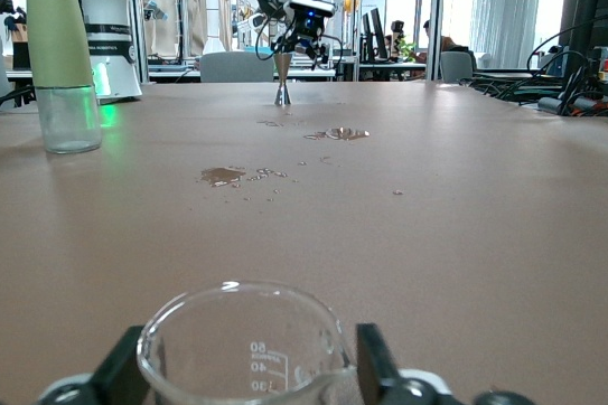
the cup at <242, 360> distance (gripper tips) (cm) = 1.4
